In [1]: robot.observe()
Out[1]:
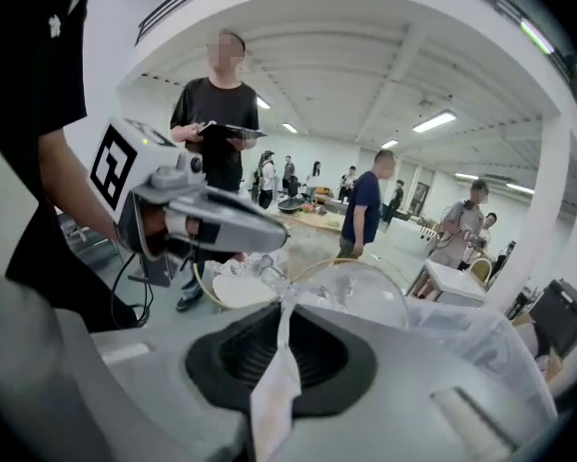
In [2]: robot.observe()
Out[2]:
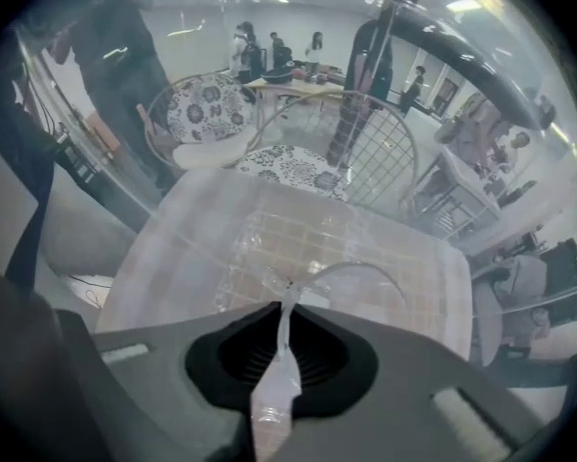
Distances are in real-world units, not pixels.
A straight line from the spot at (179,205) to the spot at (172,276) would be 11.7 cm long.
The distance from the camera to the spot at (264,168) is 51.2 cm.
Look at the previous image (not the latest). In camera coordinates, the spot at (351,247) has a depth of 142.2 cm.
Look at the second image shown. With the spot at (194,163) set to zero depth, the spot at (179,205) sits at -31.0 cm.
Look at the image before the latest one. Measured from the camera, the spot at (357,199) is 124.7 cm away.
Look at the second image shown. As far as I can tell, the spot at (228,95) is 56.9 cm from the camera.
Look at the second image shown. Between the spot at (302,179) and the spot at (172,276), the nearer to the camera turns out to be the spot at (172,276).
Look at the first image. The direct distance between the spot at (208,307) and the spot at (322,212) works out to 190.8 cm.
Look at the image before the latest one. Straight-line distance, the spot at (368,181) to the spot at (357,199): 18.8 cm.
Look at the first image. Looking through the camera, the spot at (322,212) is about 225.9 cm away.
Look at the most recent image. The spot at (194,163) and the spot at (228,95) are 41.1 cm apart.
